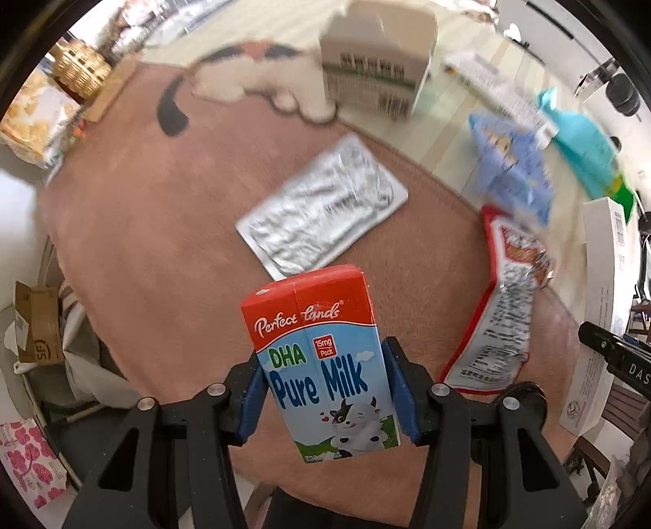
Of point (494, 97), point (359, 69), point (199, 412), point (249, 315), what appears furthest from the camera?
point (494, 97)

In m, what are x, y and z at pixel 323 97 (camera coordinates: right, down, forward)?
(-0.005, -0.176, 0.205)

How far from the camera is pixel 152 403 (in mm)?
61

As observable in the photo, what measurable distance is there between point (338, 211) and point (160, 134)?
238 millimetres

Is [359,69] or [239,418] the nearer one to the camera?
[239,418]

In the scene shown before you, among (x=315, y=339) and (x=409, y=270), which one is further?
(x=409, y=270)

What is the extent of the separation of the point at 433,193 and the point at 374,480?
0.888ft

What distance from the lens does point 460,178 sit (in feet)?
0.63

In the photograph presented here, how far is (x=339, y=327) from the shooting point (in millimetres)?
92

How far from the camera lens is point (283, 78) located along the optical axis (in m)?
0.21

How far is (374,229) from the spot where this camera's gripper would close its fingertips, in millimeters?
100

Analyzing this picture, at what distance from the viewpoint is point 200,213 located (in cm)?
20.1

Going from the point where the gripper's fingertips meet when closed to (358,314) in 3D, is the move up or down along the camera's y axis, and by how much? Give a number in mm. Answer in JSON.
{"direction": "up", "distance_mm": 20}

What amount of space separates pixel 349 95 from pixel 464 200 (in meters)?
0.14

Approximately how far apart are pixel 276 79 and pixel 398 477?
43.2cm

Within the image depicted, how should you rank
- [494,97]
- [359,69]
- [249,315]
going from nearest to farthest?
[249,315] → [359,69] → [494,97]

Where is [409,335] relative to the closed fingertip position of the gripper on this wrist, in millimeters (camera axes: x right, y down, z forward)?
(64, 12, 55)

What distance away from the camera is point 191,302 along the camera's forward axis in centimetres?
19.5

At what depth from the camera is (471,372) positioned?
0.570 ft

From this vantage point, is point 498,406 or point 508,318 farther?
point 508,318

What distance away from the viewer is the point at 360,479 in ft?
0.59

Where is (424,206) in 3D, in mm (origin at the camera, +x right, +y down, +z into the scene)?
(80, -57, 192)

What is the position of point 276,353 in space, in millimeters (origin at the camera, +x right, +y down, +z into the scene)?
(-20, 30, 93)

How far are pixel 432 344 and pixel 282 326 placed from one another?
0.14 metres

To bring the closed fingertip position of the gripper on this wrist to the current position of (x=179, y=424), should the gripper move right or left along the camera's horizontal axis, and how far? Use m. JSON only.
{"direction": "left", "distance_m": 0.047}

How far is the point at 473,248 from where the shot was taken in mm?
187

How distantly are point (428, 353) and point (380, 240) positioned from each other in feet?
0.32
